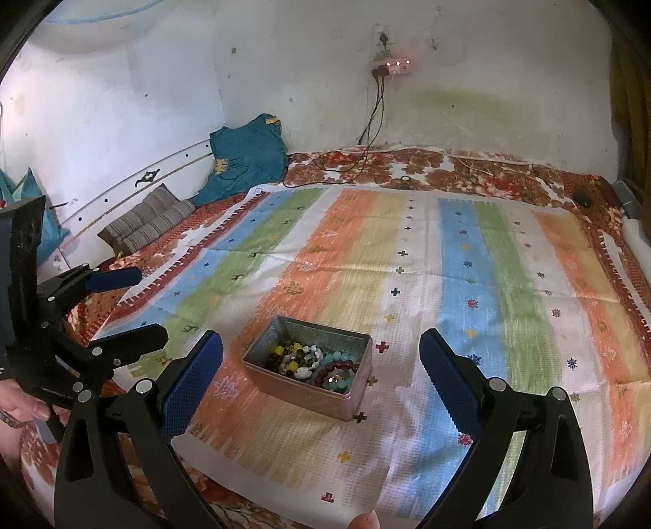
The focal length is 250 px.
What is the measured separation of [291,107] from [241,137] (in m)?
0.303

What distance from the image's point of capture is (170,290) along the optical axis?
520 millimetres

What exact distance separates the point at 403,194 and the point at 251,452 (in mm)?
776

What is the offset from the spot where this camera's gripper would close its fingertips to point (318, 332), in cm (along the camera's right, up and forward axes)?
(-1.0, -5.3, 19.9)

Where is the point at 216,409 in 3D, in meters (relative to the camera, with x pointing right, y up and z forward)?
(-0.149, -0.197, 0.279)

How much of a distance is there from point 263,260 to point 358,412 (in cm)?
39.8

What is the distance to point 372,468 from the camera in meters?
0.202

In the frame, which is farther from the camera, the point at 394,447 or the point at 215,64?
the point at 215,64

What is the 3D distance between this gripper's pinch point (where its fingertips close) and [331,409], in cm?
17.9

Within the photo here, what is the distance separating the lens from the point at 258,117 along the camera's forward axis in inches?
45.03

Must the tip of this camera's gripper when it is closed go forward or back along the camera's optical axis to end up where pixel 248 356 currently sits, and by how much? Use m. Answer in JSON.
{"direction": "forward", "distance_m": 0.165}

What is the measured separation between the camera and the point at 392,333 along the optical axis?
1.198ft

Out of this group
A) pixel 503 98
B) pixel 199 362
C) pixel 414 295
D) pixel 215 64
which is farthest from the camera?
pixel 215 64

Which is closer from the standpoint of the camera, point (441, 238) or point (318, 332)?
point (318, 332)

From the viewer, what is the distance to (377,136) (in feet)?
3.292

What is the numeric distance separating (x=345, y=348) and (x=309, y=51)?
122.7 centimetres

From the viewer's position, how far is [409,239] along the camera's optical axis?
552mm

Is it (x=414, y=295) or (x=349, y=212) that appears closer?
(x=414, y=295)

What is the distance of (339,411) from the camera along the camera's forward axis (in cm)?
25.1

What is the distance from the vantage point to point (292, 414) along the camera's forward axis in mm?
276

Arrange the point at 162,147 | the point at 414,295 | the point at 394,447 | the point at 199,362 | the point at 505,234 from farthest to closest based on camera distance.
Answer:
the point at 162,147 → the point at 505,234 → the point at 414,295 → the point at 394,447 → the point at 199,362

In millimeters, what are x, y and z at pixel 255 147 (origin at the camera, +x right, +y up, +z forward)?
(-347, 591, 1107)

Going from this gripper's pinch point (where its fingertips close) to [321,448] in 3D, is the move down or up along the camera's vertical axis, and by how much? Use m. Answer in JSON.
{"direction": "down", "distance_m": 0.173}

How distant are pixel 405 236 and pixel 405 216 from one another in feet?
0.347

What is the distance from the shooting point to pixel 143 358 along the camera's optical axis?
1.138ft

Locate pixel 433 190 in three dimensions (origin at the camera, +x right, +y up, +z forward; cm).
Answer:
(37.1, 26.1, 77.6)

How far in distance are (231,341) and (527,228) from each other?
0.769 meters
